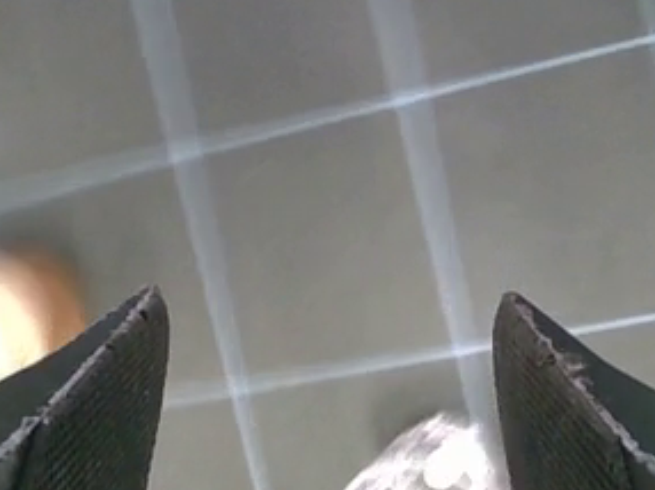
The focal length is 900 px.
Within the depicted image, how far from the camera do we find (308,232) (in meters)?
0.39

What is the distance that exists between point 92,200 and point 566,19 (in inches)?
8.87

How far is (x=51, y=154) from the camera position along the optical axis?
42.0 cm

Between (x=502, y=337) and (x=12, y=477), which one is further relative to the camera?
(x=502, y=337)

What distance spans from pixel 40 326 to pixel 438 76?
0.20 m

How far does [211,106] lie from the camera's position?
396 millimetres

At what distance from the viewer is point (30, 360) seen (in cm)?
39.0

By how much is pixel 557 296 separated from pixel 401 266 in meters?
0.07

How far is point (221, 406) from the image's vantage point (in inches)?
16.32

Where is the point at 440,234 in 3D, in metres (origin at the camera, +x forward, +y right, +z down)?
(0.378, 0.048, -0.005)

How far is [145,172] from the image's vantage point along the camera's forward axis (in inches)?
16.09

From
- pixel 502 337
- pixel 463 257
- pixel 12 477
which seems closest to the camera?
pixel 12 477

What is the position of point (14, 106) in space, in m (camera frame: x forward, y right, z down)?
(0.421, -0.147, -0.065)

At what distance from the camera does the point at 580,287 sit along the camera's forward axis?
36.6 centimetres

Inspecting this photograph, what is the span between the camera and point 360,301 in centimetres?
39.1

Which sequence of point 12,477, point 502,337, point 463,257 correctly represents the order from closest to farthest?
point 12,477, point 502,337, point 463,257

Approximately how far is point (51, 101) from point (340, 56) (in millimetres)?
139

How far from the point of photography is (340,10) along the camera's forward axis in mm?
376

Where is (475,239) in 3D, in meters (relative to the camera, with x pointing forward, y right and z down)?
(0.374, 0.062, -0.003)

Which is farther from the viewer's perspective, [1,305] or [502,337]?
[1,305]

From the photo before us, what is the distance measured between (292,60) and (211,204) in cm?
7.4

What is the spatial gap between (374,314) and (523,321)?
262 millimetres
